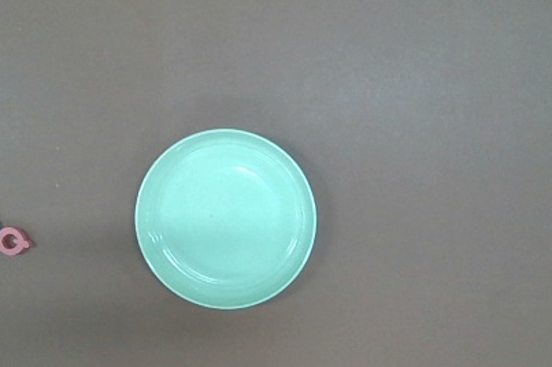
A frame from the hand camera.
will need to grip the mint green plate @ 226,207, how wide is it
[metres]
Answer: 0.197 metres
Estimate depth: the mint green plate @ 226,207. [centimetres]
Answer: 59.8 centimetres
